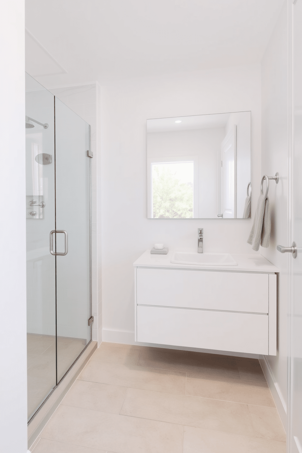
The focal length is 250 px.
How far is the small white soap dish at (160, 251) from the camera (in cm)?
212.5
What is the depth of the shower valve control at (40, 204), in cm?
146.1
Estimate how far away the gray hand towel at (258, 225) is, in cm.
172.9
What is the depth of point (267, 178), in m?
1.636
